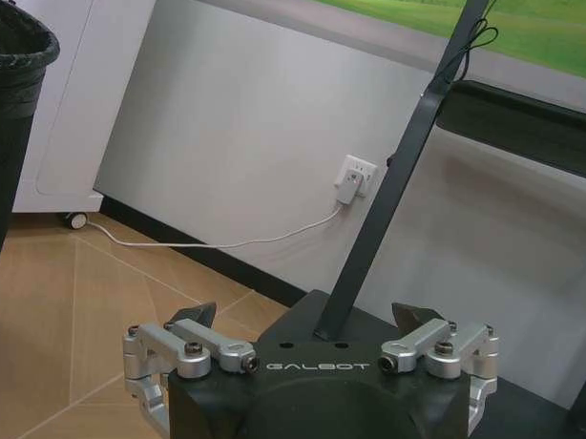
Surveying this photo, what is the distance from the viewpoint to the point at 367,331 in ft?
2.630

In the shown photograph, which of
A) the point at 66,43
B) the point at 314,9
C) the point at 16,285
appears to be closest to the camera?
the point at 16,285

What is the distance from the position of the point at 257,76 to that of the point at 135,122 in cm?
40.2

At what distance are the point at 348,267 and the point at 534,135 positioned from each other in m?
0.413

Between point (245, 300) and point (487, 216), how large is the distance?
0.620 metres

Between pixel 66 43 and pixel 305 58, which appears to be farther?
pixel 305 58

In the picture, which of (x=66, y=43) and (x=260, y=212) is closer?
(x=66, y=43)

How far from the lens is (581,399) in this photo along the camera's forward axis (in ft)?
2.457

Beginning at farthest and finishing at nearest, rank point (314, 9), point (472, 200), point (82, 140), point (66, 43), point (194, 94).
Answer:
point (194, 94) → point (314, 9) → point (472, 200) → point (82, 140) → point (66, 43)

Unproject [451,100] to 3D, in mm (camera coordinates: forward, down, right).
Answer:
(685, -216, 288)

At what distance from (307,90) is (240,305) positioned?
57.9 cm

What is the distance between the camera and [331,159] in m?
0.976

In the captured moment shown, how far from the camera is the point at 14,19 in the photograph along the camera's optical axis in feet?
1.237

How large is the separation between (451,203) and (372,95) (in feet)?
1.088

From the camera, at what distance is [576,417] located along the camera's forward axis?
74.7 centimetres

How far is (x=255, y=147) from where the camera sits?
1026 mm

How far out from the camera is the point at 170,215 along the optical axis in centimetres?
109.7

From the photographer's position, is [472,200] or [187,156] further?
[187,156]

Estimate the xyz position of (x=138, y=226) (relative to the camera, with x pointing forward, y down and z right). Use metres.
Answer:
(1.111, 0.022, -0.463)

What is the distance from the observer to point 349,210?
96.7 cm

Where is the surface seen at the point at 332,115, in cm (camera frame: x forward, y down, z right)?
(97.3, -26.7, 10.2)

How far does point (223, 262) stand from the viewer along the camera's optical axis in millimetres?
1052

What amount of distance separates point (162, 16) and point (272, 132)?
48.6cm
